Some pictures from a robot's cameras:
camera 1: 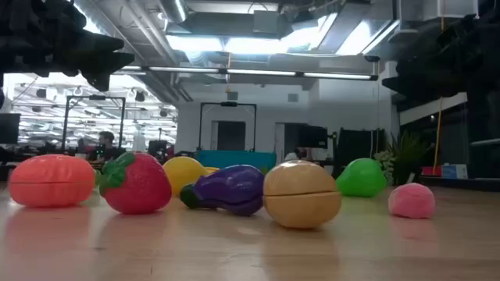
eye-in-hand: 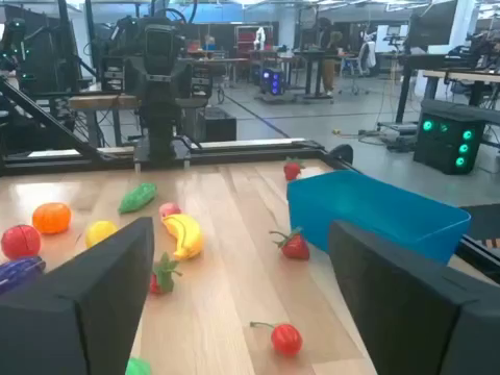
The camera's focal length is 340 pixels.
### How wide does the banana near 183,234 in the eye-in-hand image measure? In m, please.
0.036

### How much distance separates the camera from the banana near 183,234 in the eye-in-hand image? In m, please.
0.434

